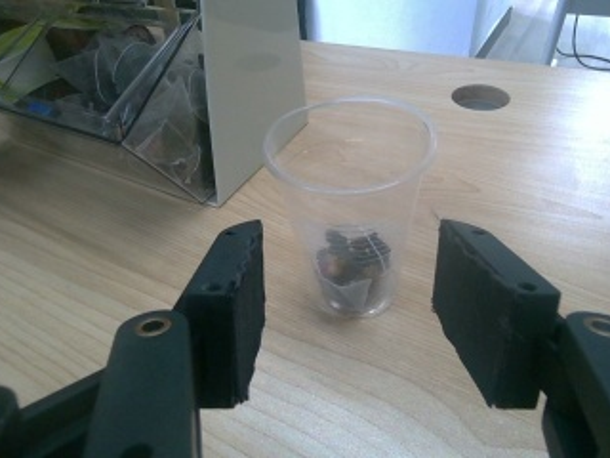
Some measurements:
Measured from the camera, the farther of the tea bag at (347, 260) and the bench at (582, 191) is the bench.
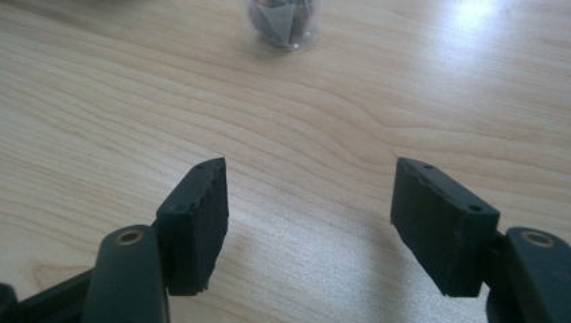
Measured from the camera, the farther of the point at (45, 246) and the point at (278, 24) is the point at (278, 24).
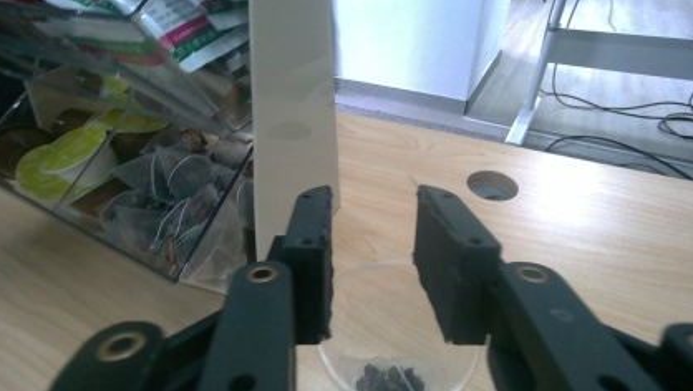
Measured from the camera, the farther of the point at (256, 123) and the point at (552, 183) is the point at (552, 183).
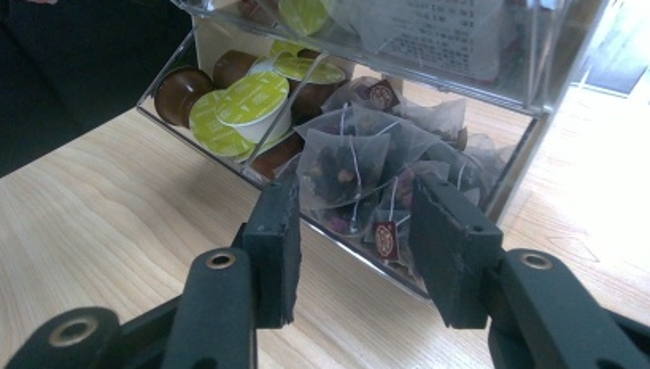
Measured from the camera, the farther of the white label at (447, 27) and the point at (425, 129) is the point at (425, 129).
